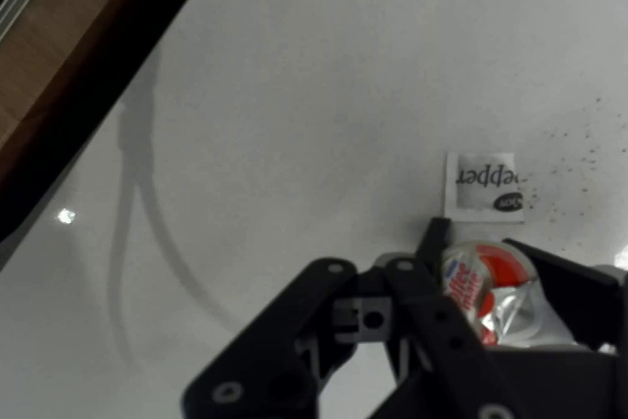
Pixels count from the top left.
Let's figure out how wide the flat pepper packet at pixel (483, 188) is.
28 millimeters.

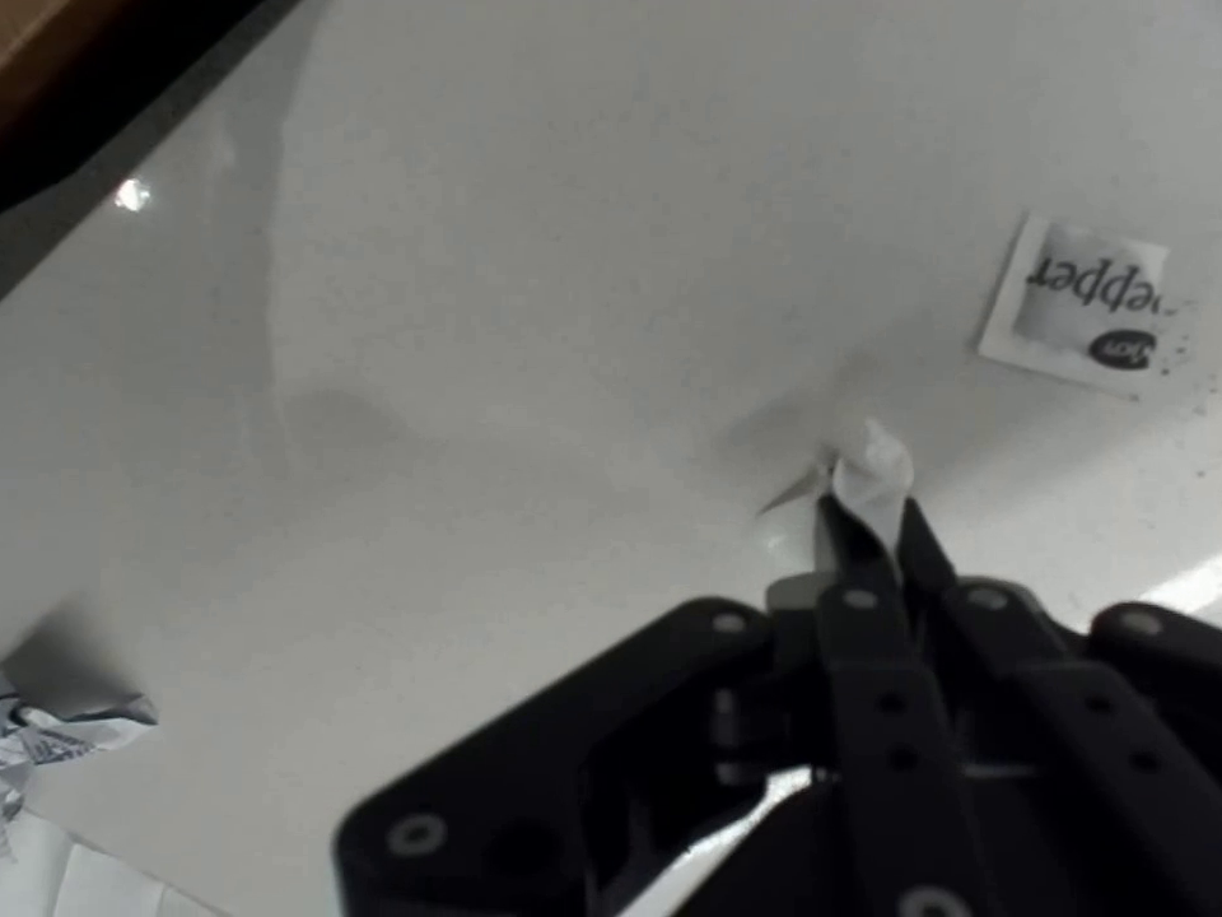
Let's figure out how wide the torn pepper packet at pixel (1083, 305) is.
30 millimeters.

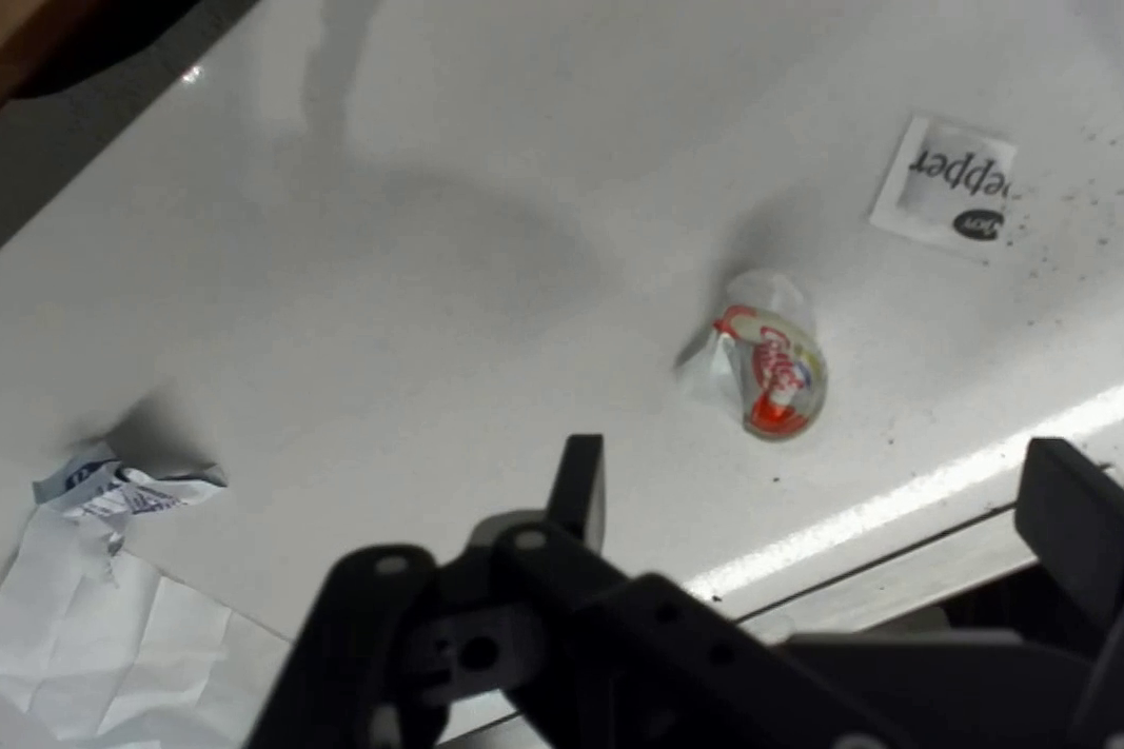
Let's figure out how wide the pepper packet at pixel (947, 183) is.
28 millimeters.

